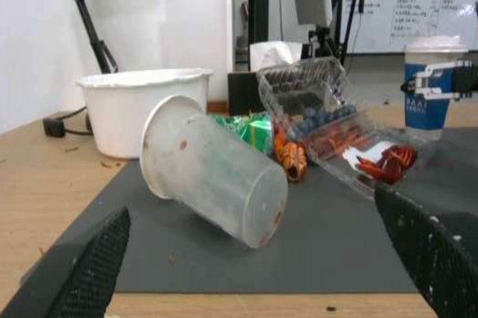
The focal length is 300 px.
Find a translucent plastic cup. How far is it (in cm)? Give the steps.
Position in the image: (194, 163)
Endpoints: (145, 124), (277, 226)
Size in pixels = √((277 − 145)² + (226 − 124)²) = 167 px
Real size ≈ 15.2 cm
Depth = focal length × real size ÷ size in pixels = 300 × 15.2 ÷ 167 = 27.3 cm
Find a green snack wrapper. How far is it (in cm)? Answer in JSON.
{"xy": [253, 129], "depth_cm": 40.4}
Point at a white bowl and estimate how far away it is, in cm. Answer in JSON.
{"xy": [122, 98], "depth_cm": 41.9}
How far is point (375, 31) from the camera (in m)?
2.327
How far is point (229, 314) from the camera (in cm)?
19.7
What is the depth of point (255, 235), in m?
0.247
